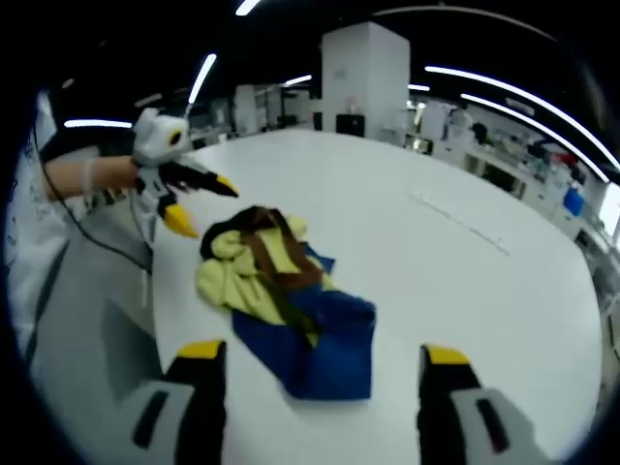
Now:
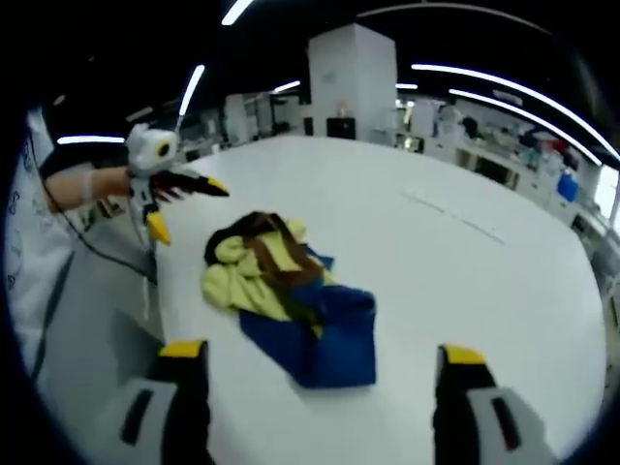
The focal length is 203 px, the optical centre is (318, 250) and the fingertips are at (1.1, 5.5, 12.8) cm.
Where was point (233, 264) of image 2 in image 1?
[229, 261]
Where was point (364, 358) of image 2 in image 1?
[360, 372]
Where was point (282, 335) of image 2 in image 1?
[275, 340]
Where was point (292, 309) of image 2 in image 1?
[287, 313]
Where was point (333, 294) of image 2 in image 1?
[332, 301]
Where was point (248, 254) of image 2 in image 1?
[245, 251]
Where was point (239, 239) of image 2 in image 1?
[237, 234]
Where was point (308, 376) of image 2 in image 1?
[301, 386]
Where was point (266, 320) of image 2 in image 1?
[260, 322]
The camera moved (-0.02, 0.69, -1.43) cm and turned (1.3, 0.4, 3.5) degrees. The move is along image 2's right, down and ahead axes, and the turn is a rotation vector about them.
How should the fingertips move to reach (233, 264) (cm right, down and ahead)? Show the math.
Same point in image 1: (229, 261)
Lens distortion: small
With the camera's turn undone = (229, 261) rotated by (-1.3, -0.4, -3.5) degrees = (228, 271)
Disparity in y = 271 - 264 = 7 px, too small to triangulate
Depth ≈ 25.6 cm
Right of the camera ≈ -11.4 cm
Down from the camera ≈ 1.9 cm
From the fingertips = (right, down, depth) - fingertips = (-11.4, 1.9, 25.6) - (1.1, 5.5, 12.8) = (-12.5, -3.6, 12.8) cm
Is that point where the fingertips would close? no
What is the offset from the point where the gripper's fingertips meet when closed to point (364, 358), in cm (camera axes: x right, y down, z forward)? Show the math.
Same point in image 1: (360, 372)
Lens distortion: too large to triangulate
Depth ≈ 15.7 cm
Right of the camera ≈ 4.0 cm
Down from the camera ≈ 9.5 cm
From the fingertips = (right, down, depth) - fingertips = (4.0, 9.5, 15.7) - (1.1, 5.5, 12.8) = (2.9, 4.0, 2.9) cm
Is that point where the fingertips would close? no
